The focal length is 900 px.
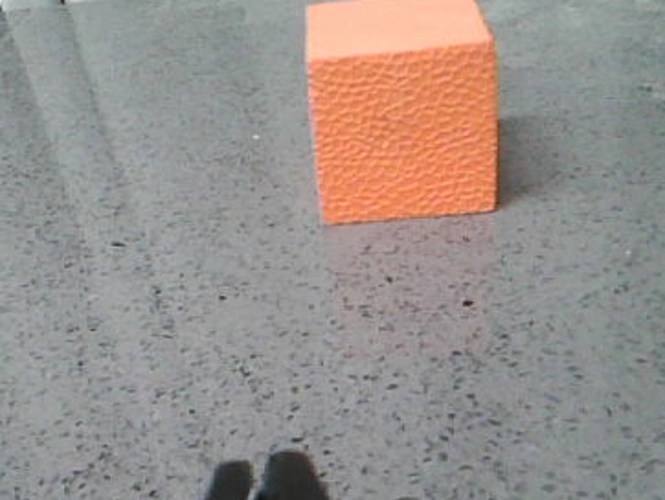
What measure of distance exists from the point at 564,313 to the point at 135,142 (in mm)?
218

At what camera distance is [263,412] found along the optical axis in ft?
0.759

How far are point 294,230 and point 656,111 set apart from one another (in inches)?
6.36

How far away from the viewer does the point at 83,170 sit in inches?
14.91

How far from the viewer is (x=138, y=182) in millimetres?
363

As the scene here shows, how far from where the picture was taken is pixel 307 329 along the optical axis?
263 mm

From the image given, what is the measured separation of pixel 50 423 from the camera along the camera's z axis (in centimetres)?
23.3

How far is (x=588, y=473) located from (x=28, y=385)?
149 mm

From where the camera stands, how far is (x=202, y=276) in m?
0.293

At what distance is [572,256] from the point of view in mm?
286

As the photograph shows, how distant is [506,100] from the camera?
40.2 cm

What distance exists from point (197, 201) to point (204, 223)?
19 mm

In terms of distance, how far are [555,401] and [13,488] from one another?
0.440 feet

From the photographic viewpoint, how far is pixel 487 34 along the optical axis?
0.288 m

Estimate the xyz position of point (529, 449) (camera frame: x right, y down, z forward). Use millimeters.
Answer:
(45, 46, 213)

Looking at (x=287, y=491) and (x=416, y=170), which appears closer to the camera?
(x=287, y=491)

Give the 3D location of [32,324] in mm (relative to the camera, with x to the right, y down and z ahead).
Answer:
(-94, 23, 277)

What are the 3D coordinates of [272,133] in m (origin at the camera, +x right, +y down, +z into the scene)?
(-0.026, -0.051, 0.396)

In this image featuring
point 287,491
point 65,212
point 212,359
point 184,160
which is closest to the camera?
point 287,491

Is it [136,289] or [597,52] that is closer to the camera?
[136,289]

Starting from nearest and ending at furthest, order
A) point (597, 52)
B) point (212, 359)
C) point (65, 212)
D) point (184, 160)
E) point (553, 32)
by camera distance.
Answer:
point (212, 359)
point (65, 212)
point (184, 160)
point (597, 52)
point (553, 32)

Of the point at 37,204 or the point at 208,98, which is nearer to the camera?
the point at 37,204

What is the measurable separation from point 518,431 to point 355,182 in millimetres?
116
